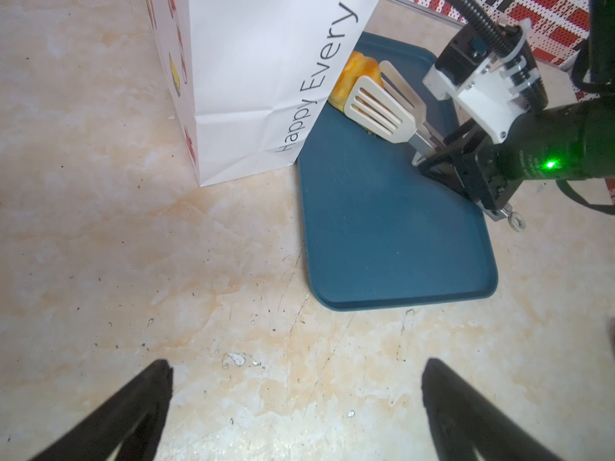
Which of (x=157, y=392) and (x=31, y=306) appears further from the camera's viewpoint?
(x=31, y=306)

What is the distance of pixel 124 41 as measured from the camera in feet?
0.934

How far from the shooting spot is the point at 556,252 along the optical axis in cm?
42.9

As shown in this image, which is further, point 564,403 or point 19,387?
point 564,403

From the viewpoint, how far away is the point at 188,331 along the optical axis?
23.4 centimetres

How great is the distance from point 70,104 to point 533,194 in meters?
0.652

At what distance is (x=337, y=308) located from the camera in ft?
0.901

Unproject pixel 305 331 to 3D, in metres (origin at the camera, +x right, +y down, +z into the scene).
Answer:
(-0.003, 0.097, 0.269)

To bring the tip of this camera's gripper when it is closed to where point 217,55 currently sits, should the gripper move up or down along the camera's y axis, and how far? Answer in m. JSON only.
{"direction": "up", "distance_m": 0.138}

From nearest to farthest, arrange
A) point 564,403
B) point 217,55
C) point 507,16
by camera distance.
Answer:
1. point 217,55
2. point 564,403
3. point 507,16

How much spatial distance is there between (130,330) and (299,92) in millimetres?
233

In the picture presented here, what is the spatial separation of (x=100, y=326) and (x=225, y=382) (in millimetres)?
116

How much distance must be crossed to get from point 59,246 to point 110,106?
141 mm

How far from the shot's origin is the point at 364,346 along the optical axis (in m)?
0.286

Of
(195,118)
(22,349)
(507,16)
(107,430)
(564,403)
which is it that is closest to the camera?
(107,430)

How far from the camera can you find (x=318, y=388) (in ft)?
0.849

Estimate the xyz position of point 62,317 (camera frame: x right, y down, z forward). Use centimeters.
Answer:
(-20.3, 6.7, 20.6)

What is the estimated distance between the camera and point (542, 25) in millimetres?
566

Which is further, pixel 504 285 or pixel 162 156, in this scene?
pixel 504 285

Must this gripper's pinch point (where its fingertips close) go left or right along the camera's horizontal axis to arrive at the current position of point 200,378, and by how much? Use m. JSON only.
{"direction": "left", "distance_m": 0.090}

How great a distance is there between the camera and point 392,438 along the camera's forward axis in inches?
10.64

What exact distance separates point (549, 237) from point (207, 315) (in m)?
0.524

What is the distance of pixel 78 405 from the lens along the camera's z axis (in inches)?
7.74

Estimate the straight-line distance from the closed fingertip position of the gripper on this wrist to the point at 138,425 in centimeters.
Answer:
5.2

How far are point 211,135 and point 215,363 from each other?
186 millimetres

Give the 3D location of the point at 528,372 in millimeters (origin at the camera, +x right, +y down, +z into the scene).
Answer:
(284, 172, 348)

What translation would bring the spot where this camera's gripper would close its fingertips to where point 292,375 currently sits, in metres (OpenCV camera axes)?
(-0.010, 0.082, 0.159)
